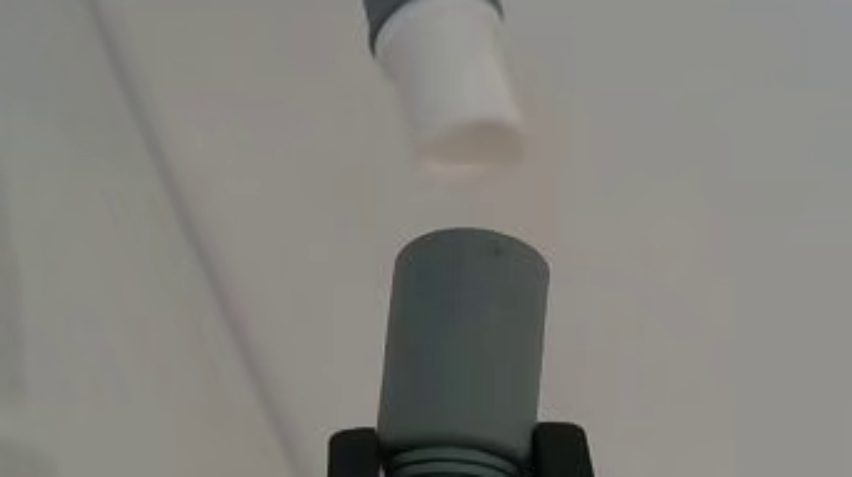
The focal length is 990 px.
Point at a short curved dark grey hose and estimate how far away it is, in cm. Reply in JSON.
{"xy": [483, 445], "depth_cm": 16.0}
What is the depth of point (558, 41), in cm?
56.6
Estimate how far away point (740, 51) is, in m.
0.527
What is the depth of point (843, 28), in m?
0.510
